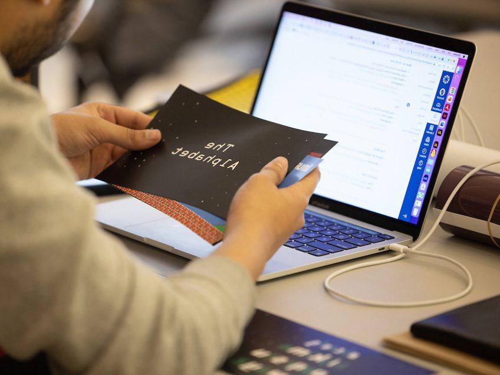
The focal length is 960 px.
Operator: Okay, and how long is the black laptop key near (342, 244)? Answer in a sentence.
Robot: Along its longest axis, the black laptop key near (342, 244) measures 2.7 centimetres.
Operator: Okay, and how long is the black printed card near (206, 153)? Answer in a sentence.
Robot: Along its longest axis, the black printed card near (206, 153) measures 21.1 centimetres.
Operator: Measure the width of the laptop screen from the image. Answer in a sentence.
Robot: To fit around the laptop screen, the fingers should spread 23.9 centimetres.
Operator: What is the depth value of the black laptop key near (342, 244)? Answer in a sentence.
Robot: In camera coordinates, the black laptop key near (342, 244) has a depth of 92.1 centimetres.
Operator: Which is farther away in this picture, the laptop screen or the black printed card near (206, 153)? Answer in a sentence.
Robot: Comparing the black printed card near (206, 153) and the laptop screen, the more distant object is the laptop screen.
